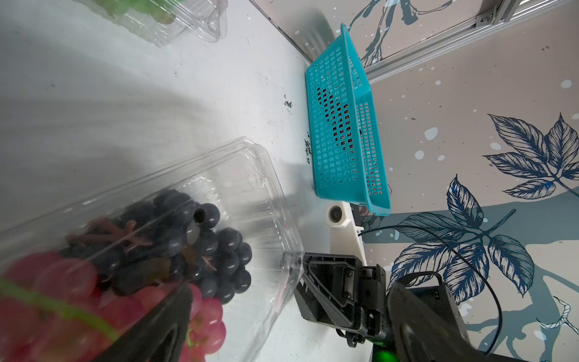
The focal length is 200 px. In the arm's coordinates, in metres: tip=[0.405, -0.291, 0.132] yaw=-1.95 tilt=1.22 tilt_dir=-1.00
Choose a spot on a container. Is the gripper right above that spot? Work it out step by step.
Container: at (159, 20)
Spot straight below the gripper: (201, 286)
Offset right in the image ≈ -0.059 m
Offset up in the image ≈ 0.175 m
Image right, in the arm's axes = (cos(yaw), sin(yaw)) = (cos(-1.95), sin(-1.95)) = (-0.370, -0.929)
Image up, in the arm's axes = (-sin(yaw), cos(yaw)) = (0.929, -0.370)
Move = offset right * image right + offset up * image up = -0.059 * (-0.370, -0.929) + 0.175 * (0.929, -0.370) = (0.184, -0.010) m
Goal = tip + move = (0.405, -0.291) + (0.184, -0.010) = (0.589, -0.301) m
Length of the move = sqrt(0.184^2 + (-0.010)^2) = 0.184 m
Lined up (within 0.02 m)? 0.184 >= 0.02, so no
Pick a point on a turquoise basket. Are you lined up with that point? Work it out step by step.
Turquoise basket: at (346, 150)
Spot straight below the gripper: (201, 286)
Offset right in the image ≈ 0.229 m
Offset up in the image ≈ 0.188 m
Image right, in the arm's axes = (cos(yaw), sin(yaw)) = (cos(-1.95), sin(-1.95)) = (-0.370, -0.929)
Image up, in the arm's axes = (-sin(yaw), cos(yaw)) = (0.929, -0.370)
Move = offset right * image right + offset up * image up = 0.229 * (-0.370, -0.929) + 0.188 * (0.929, -0.370) = (0.090, -0.282) m
Goal = tip + move = (0.405, -0.291) + (0.090, -0.282) = (0.495, -0.573) m
Length of the move = sqrt(0.090^2 + (-0.282)^2) = 0.296 m
Lined up (within 0.02 m)? 0.296 >= 0.02, so no
